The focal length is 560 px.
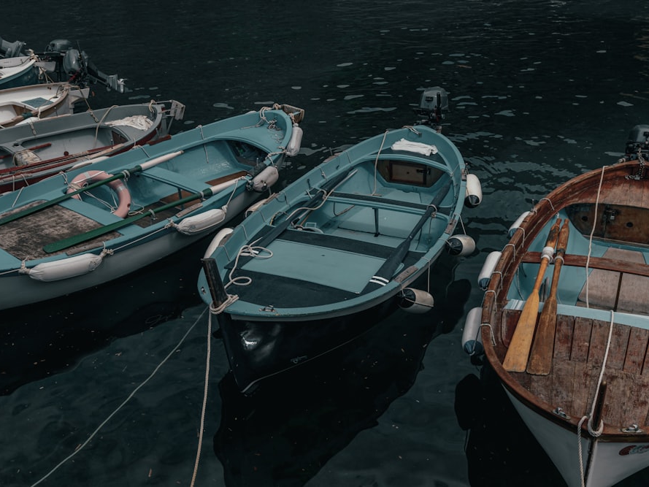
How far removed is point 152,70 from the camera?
28205 mm

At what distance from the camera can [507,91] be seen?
2304cm

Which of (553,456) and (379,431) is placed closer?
(553,456)

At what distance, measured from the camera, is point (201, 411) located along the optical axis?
970 centimetres

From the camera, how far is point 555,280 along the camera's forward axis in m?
8.91

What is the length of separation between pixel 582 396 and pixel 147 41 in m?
32.2

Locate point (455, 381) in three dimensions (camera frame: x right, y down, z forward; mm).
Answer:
(2380, 2501, 10094)

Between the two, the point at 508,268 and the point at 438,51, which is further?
the point at 438,51

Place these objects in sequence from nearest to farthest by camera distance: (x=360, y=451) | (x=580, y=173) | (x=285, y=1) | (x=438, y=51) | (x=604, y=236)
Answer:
(x=360, y=451), (x=604, y=236), (x=580, y=173), (x=438, y=51), (x=285, y=1)

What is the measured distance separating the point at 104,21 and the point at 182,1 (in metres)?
6.92

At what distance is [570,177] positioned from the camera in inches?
652

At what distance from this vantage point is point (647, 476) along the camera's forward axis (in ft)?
26.7

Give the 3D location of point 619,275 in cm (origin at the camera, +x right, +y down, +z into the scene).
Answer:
(539, 59, 1018)

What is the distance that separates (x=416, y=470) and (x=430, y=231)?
211 inches

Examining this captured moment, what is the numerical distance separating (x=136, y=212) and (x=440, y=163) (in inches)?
305

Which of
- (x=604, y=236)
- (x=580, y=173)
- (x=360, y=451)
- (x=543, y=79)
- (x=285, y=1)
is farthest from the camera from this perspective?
(x=285, y=1)

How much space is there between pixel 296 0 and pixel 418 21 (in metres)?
11.5

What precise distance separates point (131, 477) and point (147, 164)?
8.19 metres

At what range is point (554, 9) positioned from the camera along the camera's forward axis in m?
34.3

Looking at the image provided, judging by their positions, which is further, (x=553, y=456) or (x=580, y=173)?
(x=580, y=173)

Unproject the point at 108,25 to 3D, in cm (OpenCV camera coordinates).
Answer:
(-1418, -1427, 3645)

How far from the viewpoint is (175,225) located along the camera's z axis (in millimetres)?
12309

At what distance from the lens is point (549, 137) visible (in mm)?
19152
